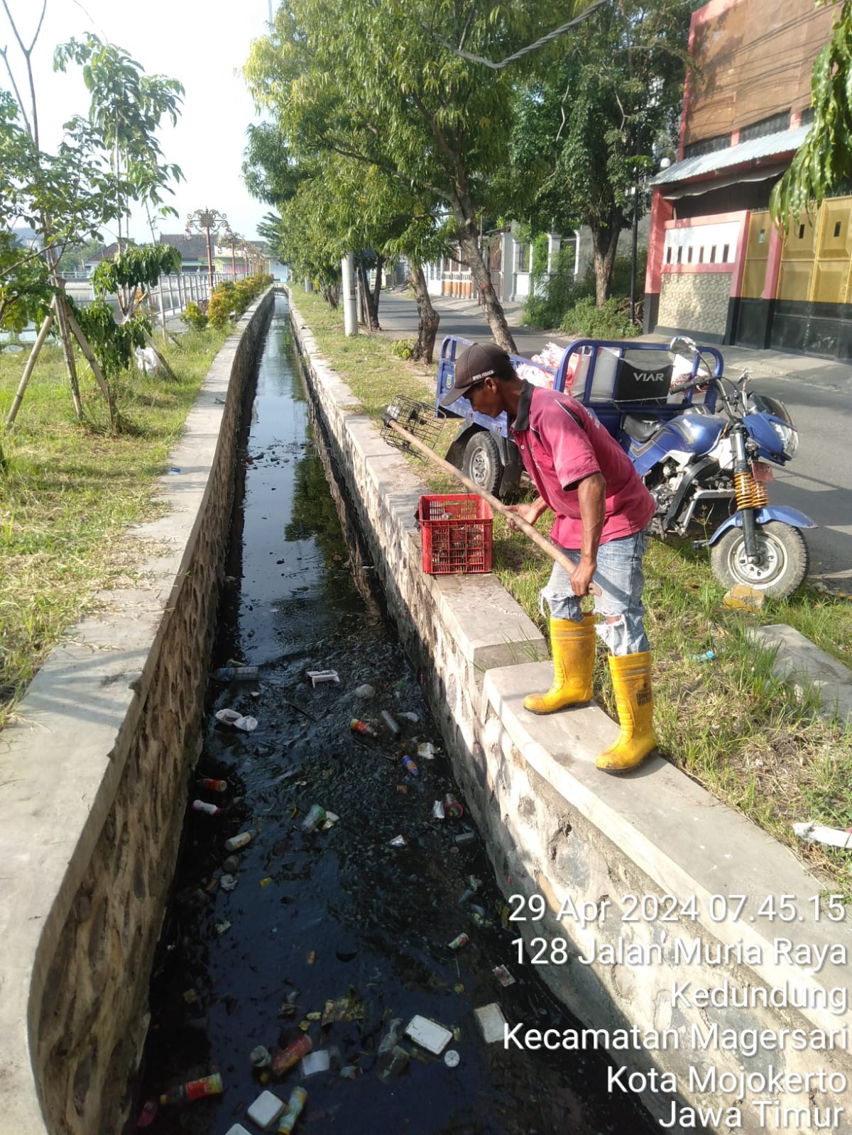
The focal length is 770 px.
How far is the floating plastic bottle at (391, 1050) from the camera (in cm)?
273.6
